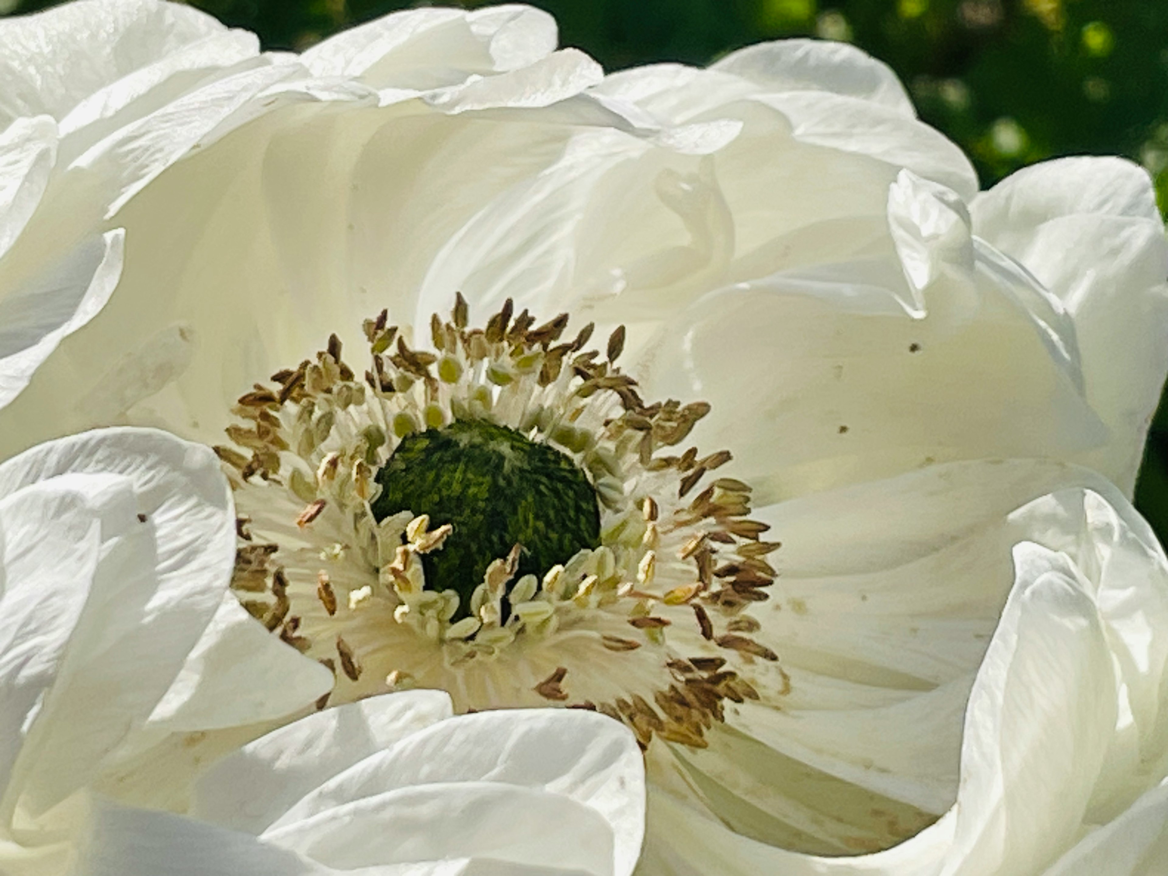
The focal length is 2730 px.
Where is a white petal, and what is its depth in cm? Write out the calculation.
Position in the image: (870, 375)
Edges: (642, 372), (1077, 386)
Apparent size = √((1077 − 642)² + (386 − 372)²) = 435 px
Actual size ≈ 2.2 cm
Distance from the camera = focal length × actual size / apparent size = 2730 × 2.2 / 435 = 13.8 cm
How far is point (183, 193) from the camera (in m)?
0.13
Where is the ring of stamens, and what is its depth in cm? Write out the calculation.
Position in the image: (506, 623)
Edges: (216, 450), (758, 623)
Apparent size = √((758 − 216)² + (623 − 450)²) = 569 px
Actual size ≈ 2.9 cm
Distance from the camera = focal length × actual size / apparent size = 2730 × 2.9 / 569 = 13.9 cm
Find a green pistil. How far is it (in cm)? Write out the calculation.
Position in the image: (489, 502)
Edges: (377, 474), (599, 528)
Apparent size = √((599 − 377)² + (528 − 474)²) = 228 px
Actual size ≈ 1.1 cm
Distance from the camera = focal length × actual size / apparent size = 2730 × 1.1 / 228 = 13.2 cm
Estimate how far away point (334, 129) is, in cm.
13.4
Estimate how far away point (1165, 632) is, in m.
0.12
